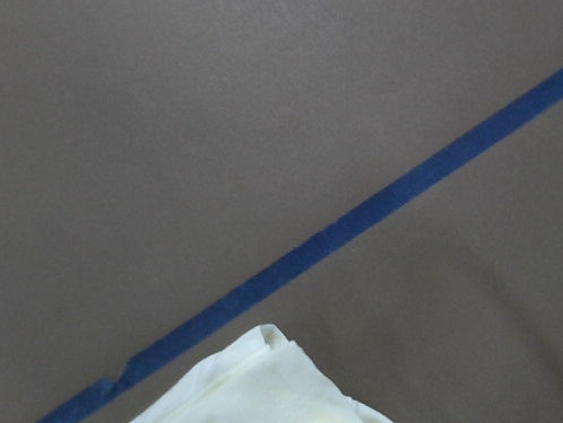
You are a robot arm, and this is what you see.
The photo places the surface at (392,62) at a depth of 8.3 inches.
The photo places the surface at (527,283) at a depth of 7.7 inches.
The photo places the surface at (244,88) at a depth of 8.6 inches.
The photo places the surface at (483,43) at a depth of 8.1 inches.
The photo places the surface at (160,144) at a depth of 8.7 inches.
